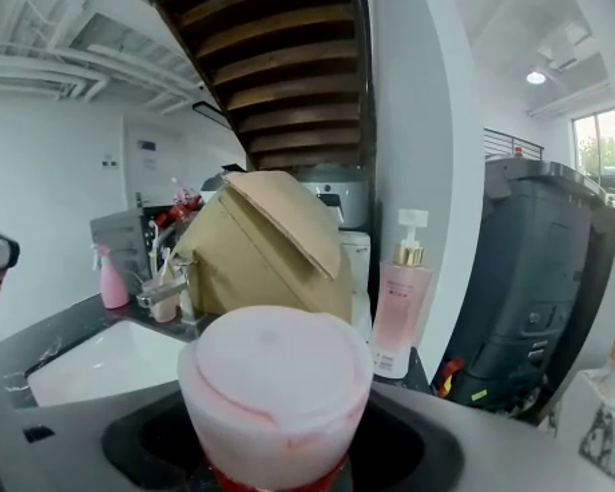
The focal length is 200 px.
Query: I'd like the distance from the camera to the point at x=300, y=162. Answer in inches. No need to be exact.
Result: The point at x=300, y=162 sits about 90 inches away.
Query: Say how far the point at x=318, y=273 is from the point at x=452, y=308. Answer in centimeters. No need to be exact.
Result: Somewhere around 44 centimeters.
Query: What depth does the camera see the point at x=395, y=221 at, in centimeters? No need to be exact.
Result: Estimated at 114 centimeters.
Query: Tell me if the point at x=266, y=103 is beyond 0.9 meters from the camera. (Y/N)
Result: Y.
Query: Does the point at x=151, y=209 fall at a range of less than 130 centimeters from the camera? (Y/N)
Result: Y.
